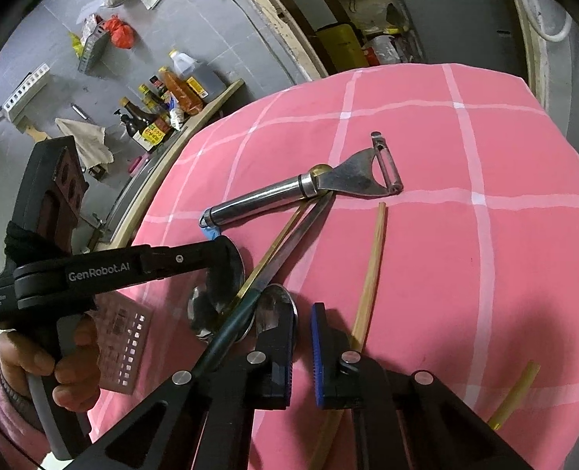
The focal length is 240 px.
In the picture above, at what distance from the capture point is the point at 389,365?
0.09m

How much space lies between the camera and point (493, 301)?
75 millimetres

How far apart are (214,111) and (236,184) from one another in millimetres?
545

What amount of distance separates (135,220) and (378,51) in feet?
5.00

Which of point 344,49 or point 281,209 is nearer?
point 281,209

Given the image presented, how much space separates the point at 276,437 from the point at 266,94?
2.877 feet

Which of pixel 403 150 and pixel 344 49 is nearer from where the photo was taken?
pixel 403 150

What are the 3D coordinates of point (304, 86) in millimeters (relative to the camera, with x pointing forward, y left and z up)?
(270, -17, 194)

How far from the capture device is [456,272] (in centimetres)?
9.3

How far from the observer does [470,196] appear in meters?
0.10

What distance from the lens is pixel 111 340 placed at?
6.69 inches

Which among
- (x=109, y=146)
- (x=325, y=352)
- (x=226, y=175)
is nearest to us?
(x=325, y=352)

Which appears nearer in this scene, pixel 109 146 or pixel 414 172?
pixel 414 172

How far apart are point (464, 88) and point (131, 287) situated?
44.8 centimetres

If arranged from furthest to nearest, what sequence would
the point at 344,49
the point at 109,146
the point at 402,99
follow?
the point at 344,49 → the point at 109,146 → the point at 402,99

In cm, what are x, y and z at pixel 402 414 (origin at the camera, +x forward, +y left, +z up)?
(5.8, -3.8, -6.0)

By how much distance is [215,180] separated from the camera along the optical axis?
0.824 ft

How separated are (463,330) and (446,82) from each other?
219 millimetres

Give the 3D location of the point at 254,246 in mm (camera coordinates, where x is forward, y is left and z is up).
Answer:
(176, 25, -9)

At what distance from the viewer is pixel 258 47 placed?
1.867 feet

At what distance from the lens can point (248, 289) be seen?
0.487 feet

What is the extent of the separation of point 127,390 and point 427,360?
26.9 centimetres

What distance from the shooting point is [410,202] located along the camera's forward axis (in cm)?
12.6
